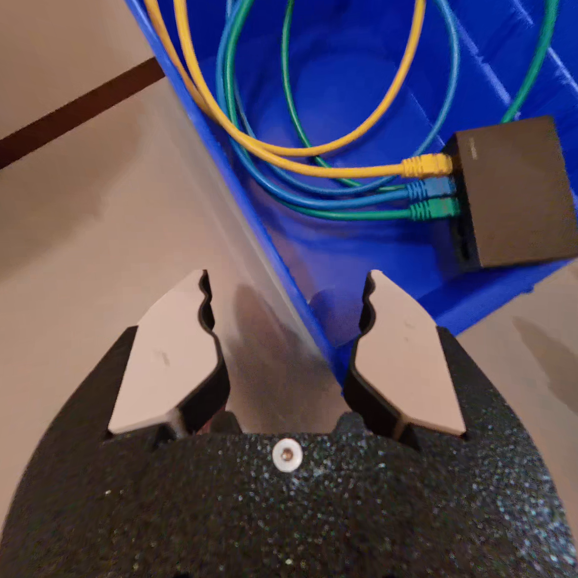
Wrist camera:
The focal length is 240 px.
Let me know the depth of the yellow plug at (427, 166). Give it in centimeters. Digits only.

15.2

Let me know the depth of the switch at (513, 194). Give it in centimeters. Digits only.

13.7

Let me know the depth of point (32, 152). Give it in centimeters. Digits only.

18.6

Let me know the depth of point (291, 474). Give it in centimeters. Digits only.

4.6

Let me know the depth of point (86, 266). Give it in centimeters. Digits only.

18.0

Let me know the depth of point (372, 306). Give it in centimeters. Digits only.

9.6

